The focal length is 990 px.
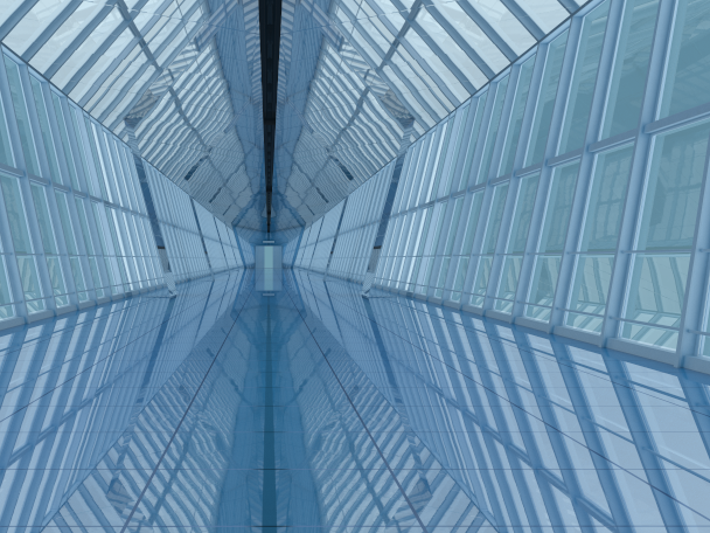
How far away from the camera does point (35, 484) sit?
4394 millimetres

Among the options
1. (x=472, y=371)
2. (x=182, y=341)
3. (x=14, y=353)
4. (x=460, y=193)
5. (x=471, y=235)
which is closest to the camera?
(x=472, y=371)

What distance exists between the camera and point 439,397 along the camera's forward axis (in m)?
7.17

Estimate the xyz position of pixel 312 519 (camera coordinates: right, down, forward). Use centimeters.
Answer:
(-16, 83, 392)

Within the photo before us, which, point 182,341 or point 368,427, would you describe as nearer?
point 368,427

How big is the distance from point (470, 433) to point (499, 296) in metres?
23.6

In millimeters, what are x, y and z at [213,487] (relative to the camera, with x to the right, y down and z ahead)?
(-573, 829, 4390)

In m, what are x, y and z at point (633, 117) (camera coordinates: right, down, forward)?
(8.26, -4.35, 30.25)

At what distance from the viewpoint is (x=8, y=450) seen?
511cm

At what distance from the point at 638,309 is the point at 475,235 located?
1020cm

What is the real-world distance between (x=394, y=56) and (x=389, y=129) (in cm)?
1129

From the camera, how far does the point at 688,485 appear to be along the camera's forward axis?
4.59m

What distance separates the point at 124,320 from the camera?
15430 millimetres

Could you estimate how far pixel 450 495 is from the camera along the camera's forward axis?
14.2 feet

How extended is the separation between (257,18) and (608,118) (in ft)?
67.5

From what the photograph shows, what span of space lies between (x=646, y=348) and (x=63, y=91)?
610 inches

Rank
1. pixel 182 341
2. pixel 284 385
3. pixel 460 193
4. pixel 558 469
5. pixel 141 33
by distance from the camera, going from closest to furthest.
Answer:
pixel 558 469
pixel 284 385
pixel 182 341
pixel 141 33
pixel 460 193

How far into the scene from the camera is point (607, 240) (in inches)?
1098

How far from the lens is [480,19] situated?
14068mm

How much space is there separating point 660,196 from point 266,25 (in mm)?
19601

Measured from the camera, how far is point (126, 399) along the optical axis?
695cm
